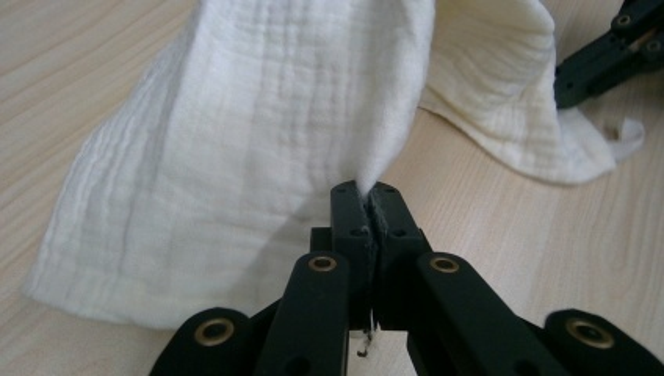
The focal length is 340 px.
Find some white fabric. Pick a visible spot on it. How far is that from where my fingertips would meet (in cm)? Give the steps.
Where the fingertips would meet: at (363, 207), depth ≈ 11.2 cm
White fabric: at (259, 141), depth ≈ 14.5 cm
Forward = object depth - fingertip depth = 14.5 - 11.2 = 3.3 cm
Right of the fingertips ≈ -4.1 cm
Down from the fingertips ≈ -2.6 cm
Straight-line distance = √(forward² + right² + down²) = √(3.3² + (-4.1)² + (-2.6)²) = 5.9 cm
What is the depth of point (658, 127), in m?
0.21
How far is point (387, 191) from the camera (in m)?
0.11
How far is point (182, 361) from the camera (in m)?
0.05
